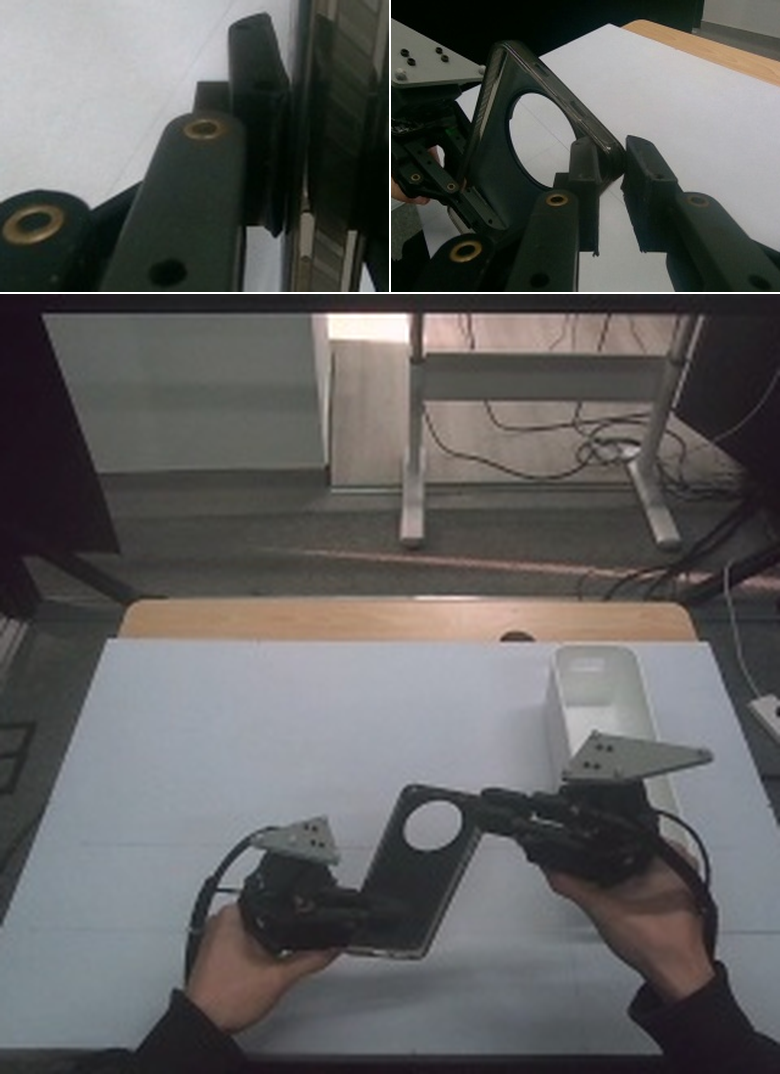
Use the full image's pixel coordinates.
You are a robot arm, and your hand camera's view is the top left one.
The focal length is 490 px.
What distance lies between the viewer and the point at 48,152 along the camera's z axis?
0.577ft

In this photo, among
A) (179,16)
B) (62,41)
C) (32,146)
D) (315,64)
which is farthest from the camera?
(179,16)

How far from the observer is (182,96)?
0.204m

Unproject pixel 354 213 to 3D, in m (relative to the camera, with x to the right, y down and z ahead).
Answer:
(0.028, 0.012, 0.084)

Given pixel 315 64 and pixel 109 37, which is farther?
pixel 109 37

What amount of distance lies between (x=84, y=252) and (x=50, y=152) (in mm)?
118

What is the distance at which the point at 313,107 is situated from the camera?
0.076m

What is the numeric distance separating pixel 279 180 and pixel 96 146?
0.105m

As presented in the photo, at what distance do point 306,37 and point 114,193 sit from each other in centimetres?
11.9

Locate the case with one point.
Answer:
[338,55]

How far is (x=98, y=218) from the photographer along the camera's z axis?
71 mm

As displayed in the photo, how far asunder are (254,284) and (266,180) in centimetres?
9.9

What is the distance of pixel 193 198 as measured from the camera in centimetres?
6.7

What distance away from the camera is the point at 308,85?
0.075 m

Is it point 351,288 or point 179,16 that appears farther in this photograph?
point 179,16

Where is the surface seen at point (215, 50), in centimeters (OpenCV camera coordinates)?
(1.0, -4.3, 22.1)

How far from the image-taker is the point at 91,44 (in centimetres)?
20.0

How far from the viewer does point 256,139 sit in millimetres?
88
